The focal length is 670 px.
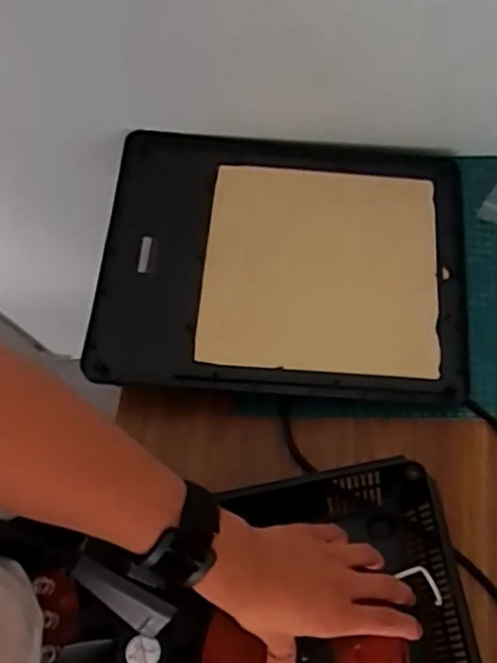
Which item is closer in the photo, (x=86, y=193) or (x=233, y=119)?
(x=233, y=119)

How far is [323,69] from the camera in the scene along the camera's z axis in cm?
62.1

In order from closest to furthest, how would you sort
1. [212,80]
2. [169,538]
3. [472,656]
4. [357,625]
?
[169,538], [357,625], [472,656], [212,80]

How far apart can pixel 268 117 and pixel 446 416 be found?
347mm

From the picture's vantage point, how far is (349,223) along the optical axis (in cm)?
66.0

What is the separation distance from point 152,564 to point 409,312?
0.352 m

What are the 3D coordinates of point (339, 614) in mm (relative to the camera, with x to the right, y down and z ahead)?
(61, 190, 430)

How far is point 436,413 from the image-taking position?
58.9cm

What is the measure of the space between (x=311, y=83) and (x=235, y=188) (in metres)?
0.123

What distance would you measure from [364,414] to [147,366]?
201mm

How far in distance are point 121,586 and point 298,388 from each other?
0.846ft

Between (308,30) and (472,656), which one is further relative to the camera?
(308,30)

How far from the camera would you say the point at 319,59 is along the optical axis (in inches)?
24.02

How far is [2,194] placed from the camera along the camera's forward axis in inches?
32.31

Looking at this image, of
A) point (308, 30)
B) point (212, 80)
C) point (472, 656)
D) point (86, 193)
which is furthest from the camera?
point (86, 193)

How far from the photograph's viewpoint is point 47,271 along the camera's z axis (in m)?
0.946

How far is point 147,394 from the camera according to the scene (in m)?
0.611

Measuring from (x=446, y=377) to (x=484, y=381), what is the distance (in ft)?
0.128

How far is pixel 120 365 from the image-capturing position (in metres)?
0.615

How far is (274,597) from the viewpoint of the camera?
0.403 meters

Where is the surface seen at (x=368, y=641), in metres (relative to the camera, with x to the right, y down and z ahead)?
(0.090, 0.232, 0.477)

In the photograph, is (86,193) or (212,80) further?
(86,193)

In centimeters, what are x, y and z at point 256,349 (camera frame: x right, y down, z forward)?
(0.9, 1.7, 61.0)
